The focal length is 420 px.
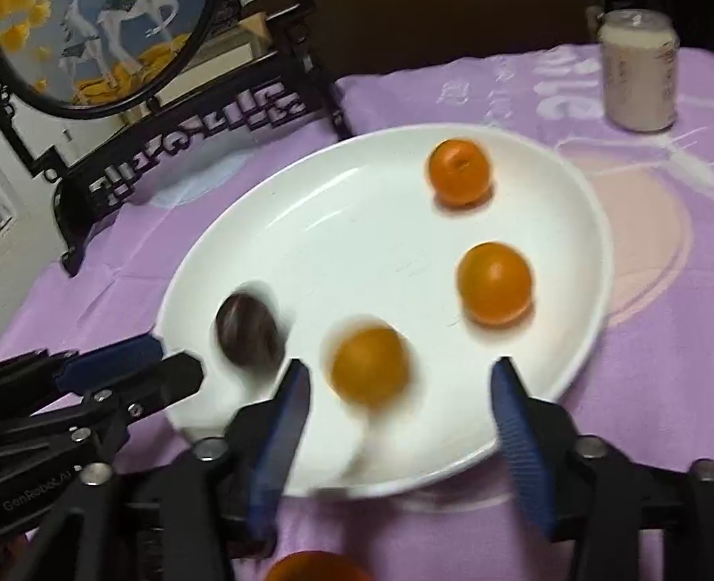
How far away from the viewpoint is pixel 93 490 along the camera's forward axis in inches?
2.56

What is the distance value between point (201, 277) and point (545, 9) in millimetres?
950

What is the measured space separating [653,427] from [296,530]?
0.16 metres

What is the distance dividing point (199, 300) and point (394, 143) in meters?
0.18

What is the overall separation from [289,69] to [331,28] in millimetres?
720

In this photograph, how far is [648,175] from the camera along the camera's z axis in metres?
0.22

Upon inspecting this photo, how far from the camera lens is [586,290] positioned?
0.16m

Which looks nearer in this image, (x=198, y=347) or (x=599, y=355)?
(x=599, y=355)

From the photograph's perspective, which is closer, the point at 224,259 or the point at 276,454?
the point at 276,454

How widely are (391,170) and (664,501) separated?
270mm

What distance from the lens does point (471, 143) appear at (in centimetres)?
23.3

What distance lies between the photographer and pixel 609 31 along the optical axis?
0.725 feet

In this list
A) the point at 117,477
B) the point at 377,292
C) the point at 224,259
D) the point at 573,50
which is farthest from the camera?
the point at 573,50

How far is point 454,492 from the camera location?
0.15m

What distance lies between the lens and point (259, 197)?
304 millimetres

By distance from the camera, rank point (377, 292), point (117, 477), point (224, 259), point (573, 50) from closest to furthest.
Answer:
point (117, 477), point (377, 292), point (224, 259), point (573, 50)

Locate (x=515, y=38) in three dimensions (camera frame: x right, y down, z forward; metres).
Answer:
(0.367, -0.599, 0.812)

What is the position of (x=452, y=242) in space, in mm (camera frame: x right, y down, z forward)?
(55, -28, 237)

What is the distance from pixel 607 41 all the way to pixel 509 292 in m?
0.22

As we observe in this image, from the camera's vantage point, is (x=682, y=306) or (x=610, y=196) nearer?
(x=682, y=306)

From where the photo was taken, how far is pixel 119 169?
44.1cm

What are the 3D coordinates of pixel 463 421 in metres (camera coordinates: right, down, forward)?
(0.042, 0.054, 0.162)

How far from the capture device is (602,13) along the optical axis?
0.69 m
